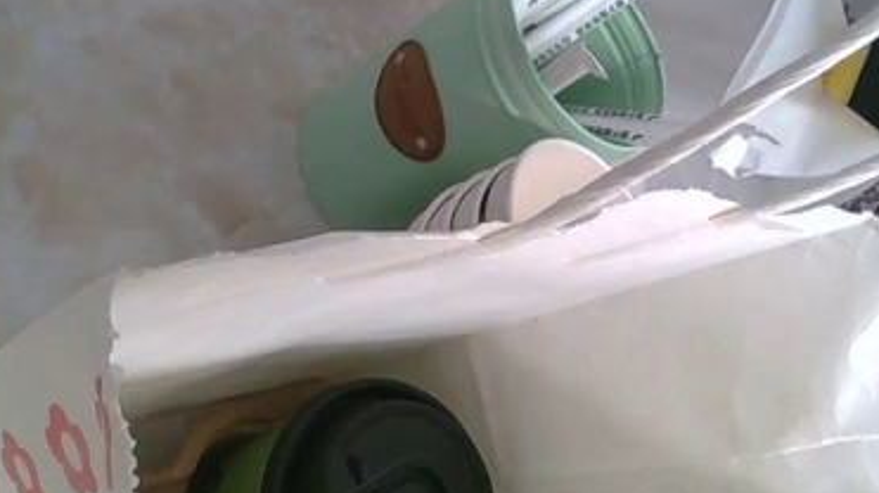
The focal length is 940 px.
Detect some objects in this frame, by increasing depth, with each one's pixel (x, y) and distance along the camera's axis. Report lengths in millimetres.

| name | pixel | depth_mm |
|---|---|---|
| wrapped paper straw | [572, 65] | 356 |
| stacked paper cup | [546, 171] | 362 |

